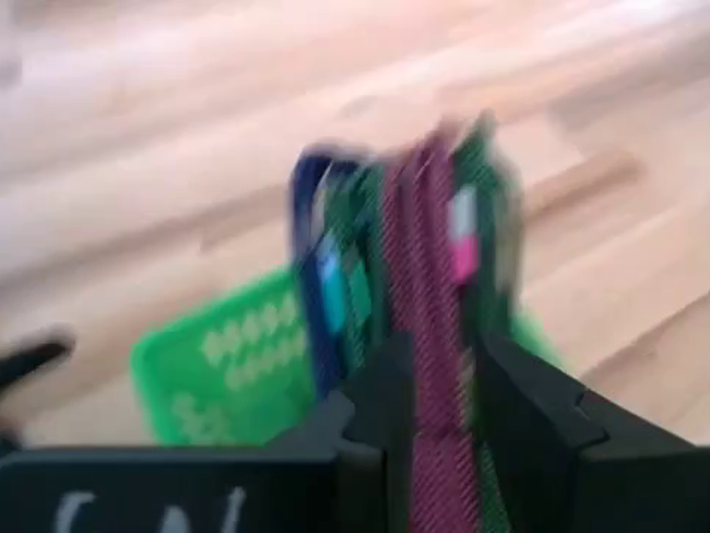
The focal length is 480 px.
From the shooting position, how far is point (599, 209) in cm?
24.3

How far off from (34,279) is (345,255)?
158 millimetres

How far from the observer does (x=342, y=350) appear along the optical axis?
137 millimetres

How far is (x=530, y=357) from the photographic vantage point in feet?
0.276

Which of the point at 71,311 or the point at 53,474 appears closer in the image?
the point at 53,474

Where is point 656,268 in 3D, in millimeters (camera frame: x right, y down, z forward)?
(153, 1, 228)

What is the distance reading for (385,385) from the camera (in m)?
0.076

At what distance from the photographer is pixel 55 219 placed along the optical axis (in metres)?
0.233

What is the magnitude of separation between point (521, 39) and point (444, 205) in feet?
0.749

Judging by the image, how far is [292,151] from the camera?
25.3 cm

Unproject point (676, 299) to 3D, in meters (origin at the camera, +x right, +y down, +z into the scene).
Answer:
(0.160, 0.017, 0.221)

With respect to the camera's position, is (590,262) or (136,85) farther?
(136,85)

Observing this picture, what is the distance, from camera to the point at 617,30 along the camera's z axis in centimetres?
30.7

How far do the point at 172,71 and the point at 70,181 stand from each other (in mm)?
82

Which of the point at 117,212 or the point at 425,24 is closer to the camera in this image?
the point at 117,212

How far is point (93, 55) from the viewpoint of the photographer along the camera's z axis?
278 millimetres

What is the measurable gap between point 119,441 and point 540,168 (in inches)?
9.24
